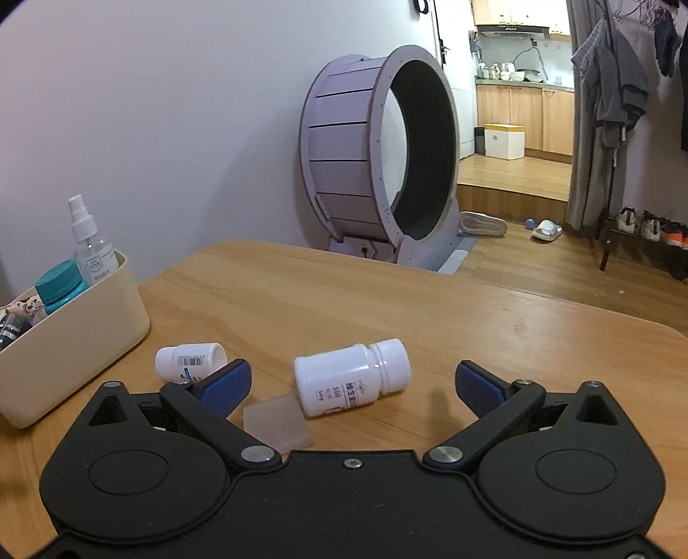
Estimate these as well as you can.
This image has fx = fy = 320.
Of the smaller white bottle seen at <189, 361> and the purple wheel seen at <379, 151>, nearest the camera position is the smaller white bottle.
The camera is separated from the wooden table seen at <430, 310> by 238 millimetres.
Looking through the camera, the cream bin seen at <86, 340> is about 188 millimetres away.
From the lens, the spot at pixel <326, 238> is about 1382 millimetres away.
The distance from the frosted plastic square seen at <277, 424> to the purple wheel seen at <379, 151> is 852 millimetres.
